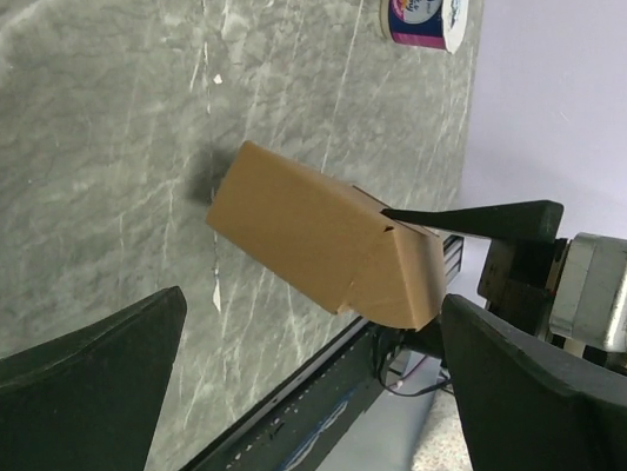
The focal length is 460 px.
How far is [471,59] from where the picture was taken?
707 mm

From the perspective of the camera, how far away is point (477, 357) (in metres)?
0.113

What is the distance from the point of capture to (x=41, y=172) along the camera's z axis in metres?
0.203

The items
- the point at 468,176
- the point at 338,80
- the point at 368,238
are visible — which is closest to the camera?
the point at 368,238

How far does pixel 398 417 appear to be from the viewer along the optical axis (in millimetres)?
747

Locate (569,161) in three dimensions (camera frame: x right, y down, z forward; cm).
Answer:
(41.5, -11.9, 72.9)

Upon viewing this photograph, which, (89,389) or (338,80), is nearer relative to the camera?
(89,389)

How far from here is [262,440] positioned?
401 millimetres

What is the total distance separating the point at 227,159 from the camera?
0.298 metres

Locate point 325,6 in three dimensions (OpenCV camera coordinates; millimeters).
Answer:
(9, -175, 356)

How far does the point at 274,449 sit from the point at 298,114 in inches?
11.76

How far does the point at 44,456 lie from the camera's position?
7.9 centimetres

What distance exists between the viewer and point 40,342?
0.711ft

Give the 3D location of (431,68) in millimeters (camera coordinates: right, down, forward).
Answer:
(147, -207, 571)

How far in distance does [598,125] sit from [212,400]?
27.22 inches

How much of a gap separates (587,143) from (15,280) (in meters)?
0.773

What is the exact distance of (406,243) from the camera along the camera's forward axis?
0.221m

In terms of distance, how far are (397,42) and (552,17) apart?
0.378 metres

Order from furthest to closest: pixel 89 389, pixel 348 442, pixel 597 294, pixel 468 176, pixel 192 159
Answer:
pixel 468 176 → pixel 348 442 → pixel 192 159 → pixel 597 294 → pixel 89 389

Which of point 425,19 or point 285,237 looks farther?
point 425,19

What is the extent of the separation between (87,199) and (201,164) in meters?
0.075

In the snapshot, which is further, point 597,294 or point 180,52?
point 180,52

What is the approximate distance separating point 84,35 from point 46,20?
0.053ft
